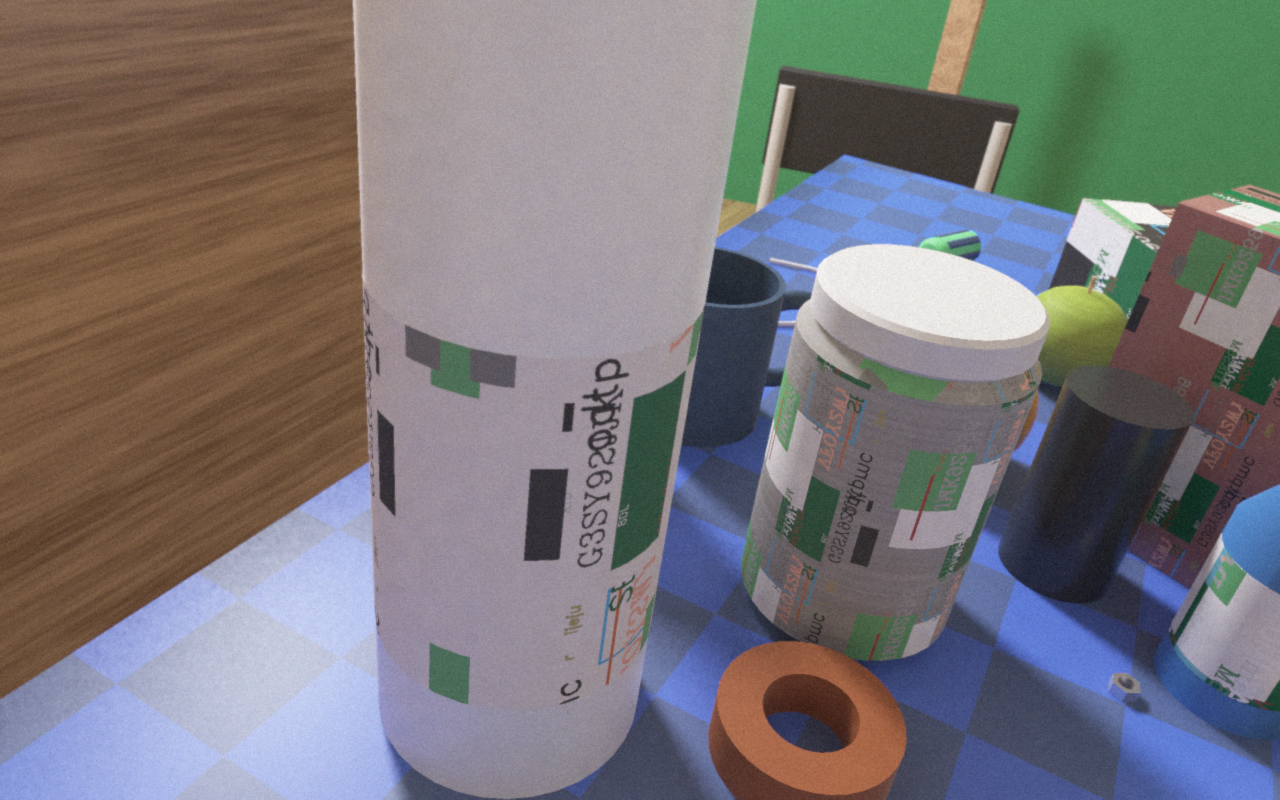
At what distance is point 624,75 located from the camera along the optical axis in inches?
7.19

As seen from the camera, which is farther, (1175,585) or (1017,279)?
(1017,279)

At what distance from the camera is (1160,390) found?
15.10 inches

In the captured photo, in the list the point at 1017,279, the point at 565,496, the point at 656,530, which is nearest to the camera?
the point at 565,496

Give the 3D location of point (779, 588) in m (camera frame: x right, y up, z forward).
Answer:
(0.052, -0.070, 0.354)

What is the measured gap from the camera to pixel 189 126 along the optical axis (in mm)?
606

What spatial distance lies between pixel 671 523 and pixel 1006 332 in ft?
0.57

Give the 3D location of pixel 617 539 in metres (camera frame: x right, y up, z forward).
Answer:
(-0.006, -0.037, 0.251)

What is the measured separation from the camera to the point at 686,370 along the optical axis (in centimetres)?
24.3

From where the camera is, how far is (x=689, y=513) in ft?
1.39

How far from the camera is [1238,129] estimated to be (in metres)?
3.15

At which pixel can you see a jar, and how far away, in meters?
(889, 446), 0.304 meters

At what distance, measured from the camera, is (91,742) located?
29.1cm

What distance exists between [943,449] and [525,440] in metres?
0.15

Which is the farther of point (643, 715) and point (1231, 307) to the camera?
point (1231, 307)

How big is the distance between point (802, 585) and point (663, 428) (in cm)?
12.9

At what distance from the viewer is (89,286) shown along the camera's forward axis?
0.58 m

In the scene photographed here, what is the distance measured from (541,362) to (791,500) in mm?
153
